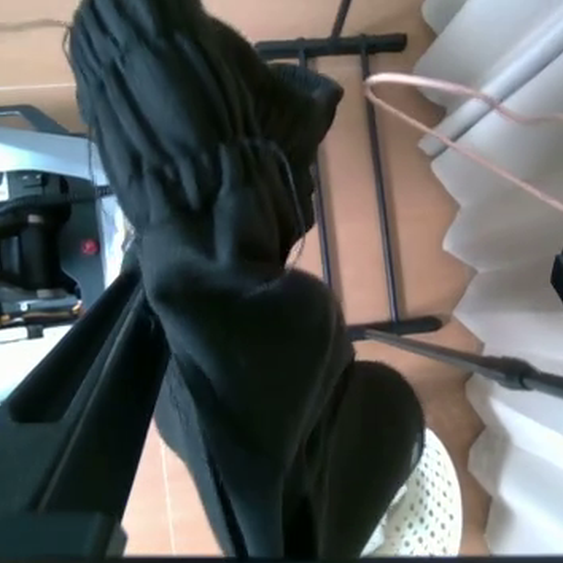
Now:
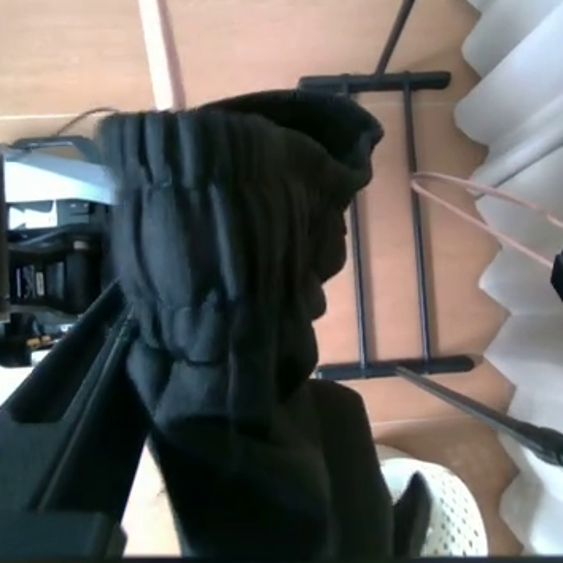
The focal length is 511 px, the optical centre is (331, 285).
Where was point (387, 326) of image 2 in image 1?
[354, 291]
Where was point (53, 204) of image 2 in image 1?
[3, 176]
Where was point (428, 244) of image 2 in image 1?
[392, 207]
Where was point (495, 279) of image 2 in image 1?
[458, 238]
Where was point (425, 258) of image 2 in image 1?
[389, 221]
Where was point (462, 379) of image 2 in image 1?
[431, 338]
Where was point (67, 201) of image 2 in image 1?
[18, 172]
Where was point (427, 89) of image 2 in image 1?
[384, 53]
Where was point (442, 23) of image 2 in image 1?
out of view
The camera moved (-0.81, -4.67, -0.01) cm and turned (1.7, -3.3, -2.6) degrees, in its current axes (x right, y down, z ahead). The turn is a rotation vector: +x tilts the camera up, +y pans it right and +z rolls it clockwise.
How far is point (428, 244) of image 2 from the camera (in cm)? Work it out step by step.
Match in image 1: (392, 207)
Lens distortion: small
Without the rotation = (392, 207) rotated by (-1.7, 3.3, 2.6) degrees = (425, 225)
Disparity in y = 225 - 244 = -19 px
Pixels from centre = 225 - 285 = -60 px
Depth = (focal length * move down - pixels from centre * move ahead) / disparity = (511 * (-4.67) - (-60) * (-0.01)) / (-19) = (-2386.37 - 0.6) / (-19) = -2386.97 / (-19) = 125.6 cm
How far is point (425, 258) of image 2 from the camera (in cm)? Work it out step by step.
Match in image 1: (389, 221)
Lens distortion: small
Without the rotation = (389, 221) rotated by (-1.7, 3.3, 2.6) degrees = (421, 239)
Disparity in y = 239 - 258 = -19 px
Pixels from centre = 239 - 285 = -46 px
Depth = (focal length * move down - pixels from centre * move ahead) / disparity = (511 * (-4.67) - (-46) * (-0.01)) / (-19) = (-2386.37 - 0.46) / (-19) = -2386.83 / (-19) = 125.6 cm
